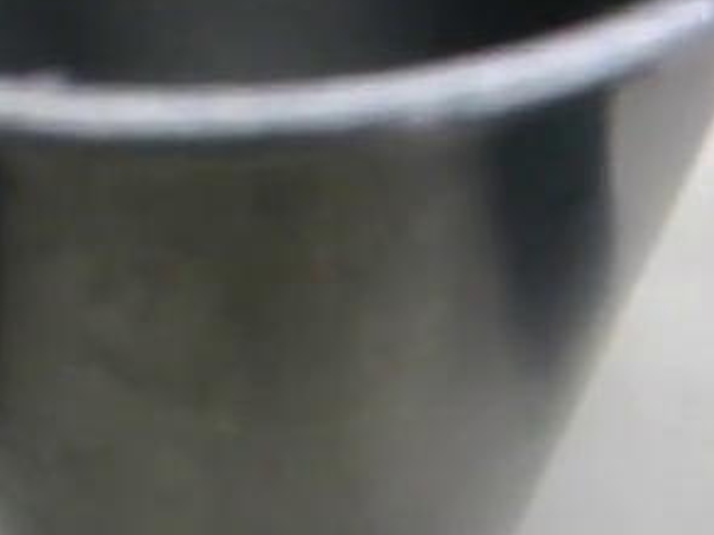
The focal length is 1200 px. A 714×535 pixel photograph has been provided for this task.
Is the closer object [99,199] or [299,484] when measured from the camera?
[99,199]

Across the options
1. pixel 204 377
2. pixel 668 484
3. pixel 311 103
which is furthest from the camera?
pixel 668 484

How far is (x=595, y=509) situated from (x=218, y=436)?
111 mm

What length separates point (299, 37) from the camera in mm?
128

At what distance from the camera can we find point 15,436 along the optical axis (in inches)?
3.32

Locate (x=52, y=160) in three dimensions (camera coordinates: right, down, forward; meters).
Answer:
(-0.013, -0.005, 0.052)

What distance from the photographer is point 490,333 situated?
0.075 metres

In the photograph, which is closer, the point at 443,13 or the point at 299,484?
the point at 299,484

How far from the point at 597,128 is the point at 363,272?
14 millimetres

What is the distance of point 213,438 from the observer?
7.9 cm

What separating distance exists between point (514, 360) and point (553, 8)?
0.052 m

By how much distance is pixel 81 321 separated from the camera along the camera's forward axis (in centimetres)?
6.7

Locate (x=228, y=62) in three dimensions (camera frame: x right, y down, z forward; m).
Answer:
(-0.014, -0.022, 0.127)

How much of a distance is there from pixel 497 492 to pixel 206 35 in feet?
0.187

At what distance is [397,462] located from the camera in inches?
3.43

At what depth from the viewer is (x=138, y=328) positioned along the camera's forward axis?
6.7cm

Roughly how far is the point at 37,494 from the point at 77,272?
37 mm

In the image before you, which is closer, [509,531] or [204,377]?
[204,377]

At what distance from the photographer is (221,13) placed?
12.8 cm

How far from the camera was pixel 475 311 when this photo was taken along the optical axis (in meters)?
0.072

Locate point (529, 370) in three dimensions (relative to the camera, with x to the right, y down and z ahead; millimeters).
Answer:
(12, 7, 85)

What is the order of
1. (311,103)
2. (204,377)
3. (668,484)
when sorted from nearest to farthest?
(311,103) → (204,377) → (668,484)

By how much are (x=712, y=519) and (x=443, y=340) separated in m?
0.117
